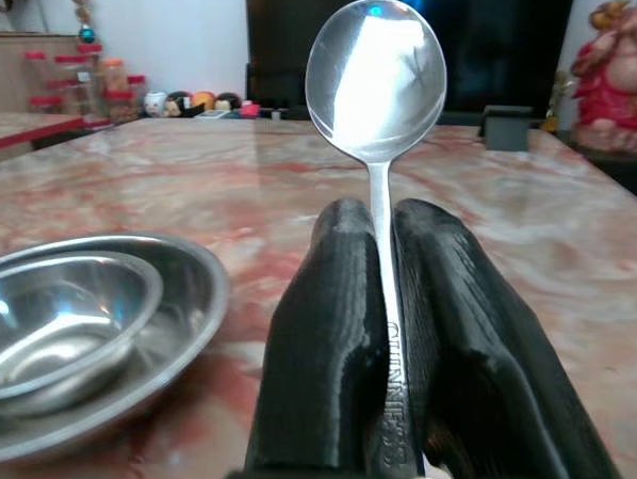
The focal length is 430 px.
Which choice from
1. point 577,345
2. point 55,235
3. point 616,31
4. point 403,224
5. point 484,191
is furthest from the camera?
point 616,31

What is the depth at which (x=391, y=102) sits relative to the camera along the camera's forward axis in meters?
0.123

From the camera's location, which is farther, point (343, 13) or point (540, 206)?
point (540, 206)

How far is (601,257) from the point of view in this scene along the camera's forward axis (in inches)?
13.68

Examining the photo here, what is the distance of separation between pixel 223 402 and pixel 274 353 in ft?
0.538

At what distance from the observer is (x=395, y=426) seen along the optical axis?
0.225ft

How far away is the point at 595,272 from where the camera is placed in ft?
1.067

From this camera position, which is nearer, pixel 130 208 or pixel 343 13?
pixel 343 13

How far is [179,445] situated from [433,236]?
168mm

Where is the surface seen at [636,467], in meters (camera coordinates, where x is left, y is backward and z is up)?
(-0.133, -0.182, -0.096)

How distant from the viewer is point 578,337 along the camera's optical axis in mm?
258

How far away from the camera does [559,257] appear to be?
34.8 cm

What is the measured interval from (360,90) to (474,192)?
0.408m

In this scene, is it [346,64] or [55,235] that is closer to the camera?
[346,64]

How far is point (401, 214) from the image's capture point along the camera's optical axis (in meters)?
0.092

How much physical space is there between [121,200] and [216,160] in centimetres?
18.2

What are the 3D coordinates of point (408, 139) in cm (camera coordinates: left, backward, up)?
(-2.5, -12.2, 2.8)

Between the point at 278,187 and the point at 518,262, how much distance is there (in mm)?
286

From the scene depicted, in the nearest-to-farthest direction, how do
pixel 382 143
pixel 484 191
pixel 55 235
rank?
1. pixel 382 143
2. pixel 55 235
3. pixel 484 191

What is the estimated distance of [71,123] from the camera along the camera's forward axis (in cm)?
107.0

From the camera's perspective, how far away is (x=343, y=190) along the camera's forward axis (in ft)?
1.653

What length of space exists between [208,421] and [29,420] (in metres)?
0.071

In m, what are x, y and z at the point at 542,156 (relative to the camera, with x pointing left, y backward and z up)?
(-0.336, -0.646, 0.125)
